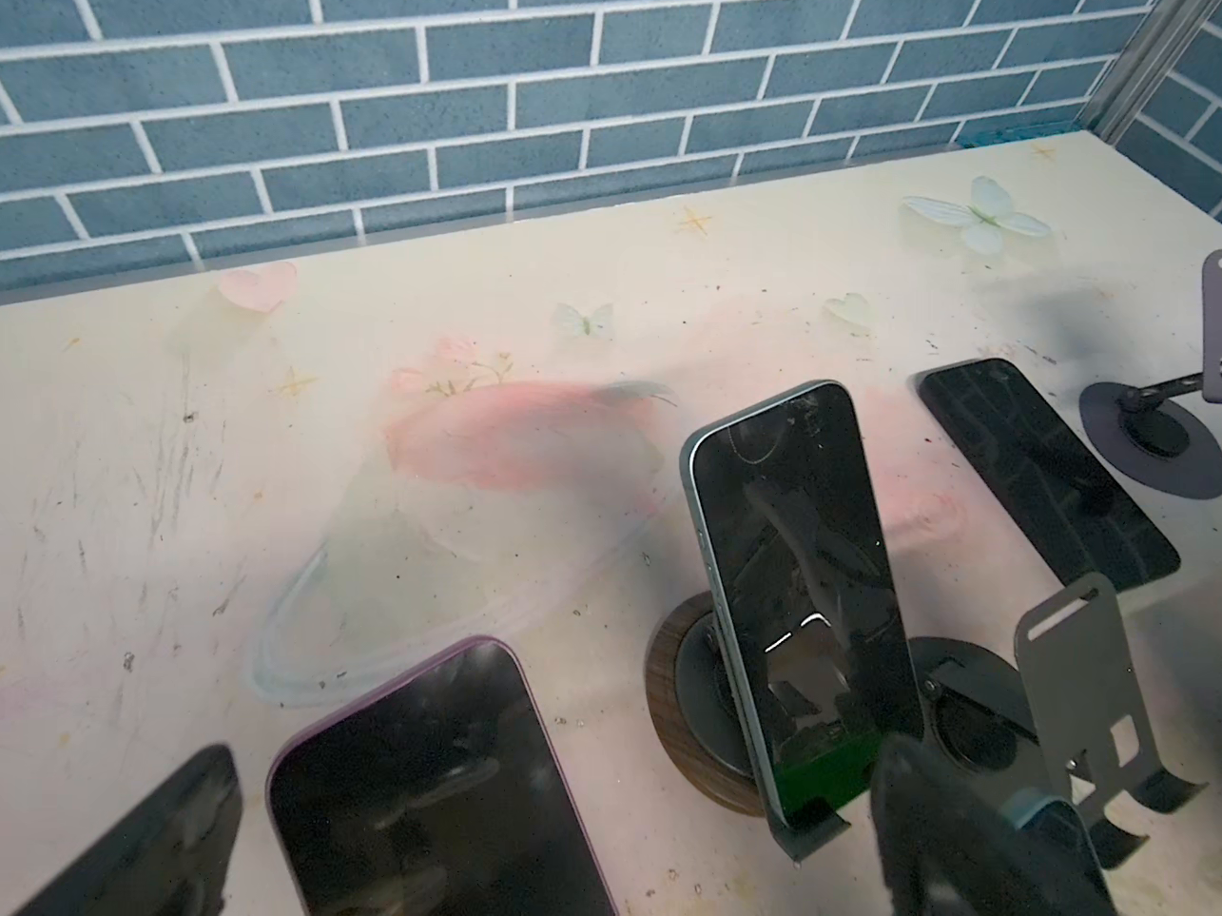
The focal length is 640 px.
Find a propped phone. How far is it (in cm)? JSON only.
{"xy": [774, 470], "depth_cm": 22.6}
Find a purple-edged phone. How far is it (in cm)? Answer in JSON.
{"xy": [418, 794], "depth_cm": 17.0}
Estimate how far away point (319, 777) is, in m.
0.163
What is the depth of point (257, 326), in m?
0.432
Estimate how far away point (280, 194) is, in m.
0.479
